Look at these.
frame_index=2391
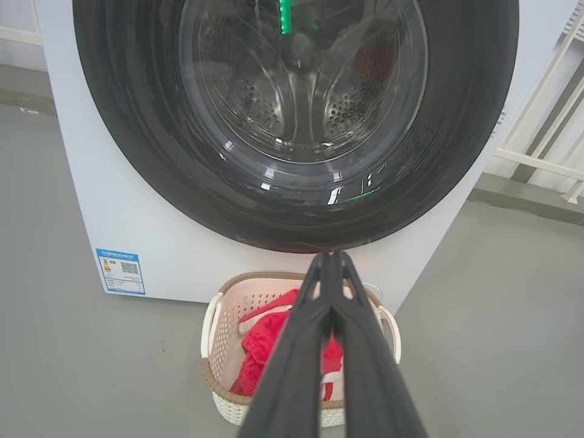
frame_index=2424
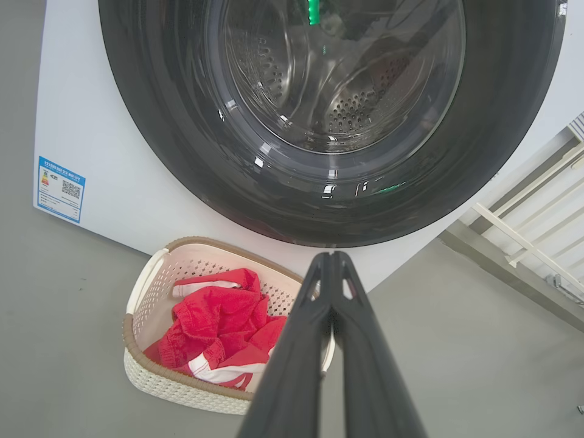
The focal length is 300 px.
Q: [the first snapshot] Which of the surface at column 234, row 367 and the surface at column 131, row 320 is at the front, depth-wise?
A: the surface at column 234, row 367
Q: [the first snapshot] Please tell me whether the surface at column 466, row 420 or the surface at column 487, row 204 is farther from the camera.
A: the surface at column 487, row 204
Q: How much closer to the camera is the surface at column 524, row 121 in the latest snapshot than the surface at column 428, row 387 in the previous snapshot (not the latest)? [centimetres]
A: 26.5 cm
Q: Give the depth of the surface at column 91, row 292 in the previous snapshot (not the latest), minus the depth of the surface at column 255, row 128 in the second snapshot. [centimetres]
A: 13.8 cm
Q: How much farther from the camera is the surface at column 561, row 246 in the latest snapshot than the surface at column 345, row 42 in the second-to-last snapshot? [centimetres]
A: 111.3 cm
